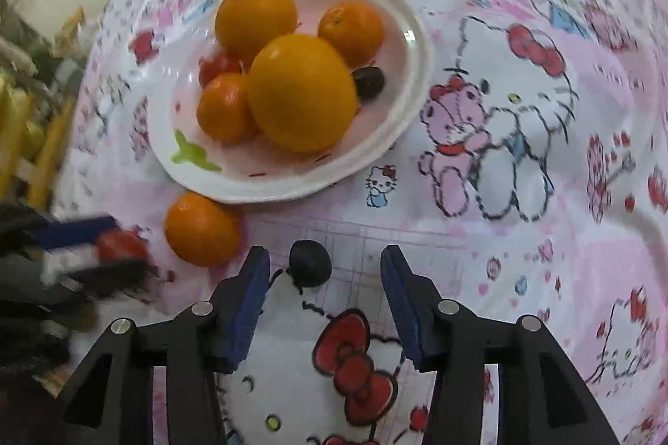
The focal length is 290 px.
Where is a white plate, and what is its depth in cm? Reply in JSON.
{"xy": [386, 124], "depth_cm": 14.3}
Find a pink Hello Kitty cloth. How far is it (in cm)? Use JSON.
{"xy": [547, 196], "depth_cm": 12.0}
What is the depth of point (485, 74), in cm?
14.3
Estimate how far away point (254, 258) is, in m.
0.107
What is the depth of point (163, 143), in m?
0.168
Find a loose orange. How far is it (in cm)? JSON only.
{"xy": [202, 229], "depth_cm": 13.3}
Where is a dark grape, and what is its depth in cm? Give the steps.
Location: (368, 82)
Edges: (365, 66), (374, 98)
Apparent size = sqrt((374 - 365)^2 + (98 - 66)^2) = 33 px
True size ≈ 1.9 cm
Distance = focal length * true size / apparent size = 290 * 1.9 / 33 = 16.7 cm
